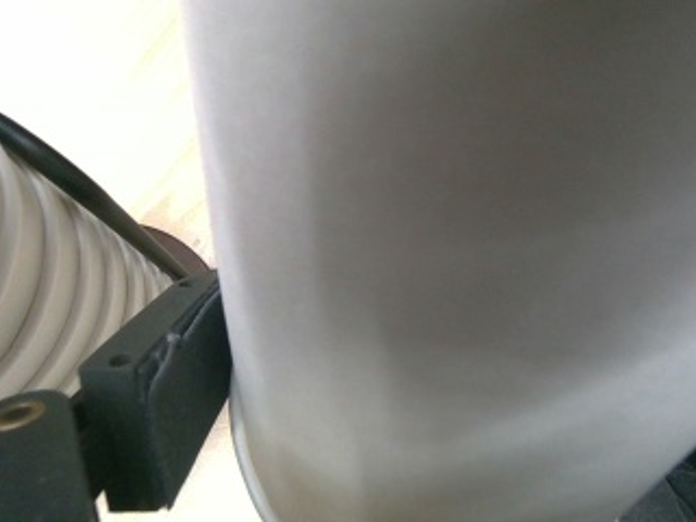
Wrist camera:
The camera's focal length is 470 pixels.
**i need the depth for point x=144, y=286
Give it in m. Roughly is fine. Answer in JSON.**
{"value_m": 0.17}

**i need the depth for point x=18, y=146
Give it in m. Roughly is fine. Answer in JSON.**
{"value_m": 0.12}

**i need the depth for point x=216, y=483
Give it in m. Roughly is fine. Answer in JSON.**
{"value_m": 0.22}

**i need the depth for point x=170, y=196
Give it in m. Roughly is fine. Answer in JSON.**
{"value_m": 0.26}

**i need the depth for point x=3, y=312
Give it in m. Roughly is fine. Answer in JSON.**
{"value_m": 0.10}

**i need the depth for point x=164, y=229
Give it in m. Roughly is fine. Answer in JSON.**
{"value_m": 0.25}

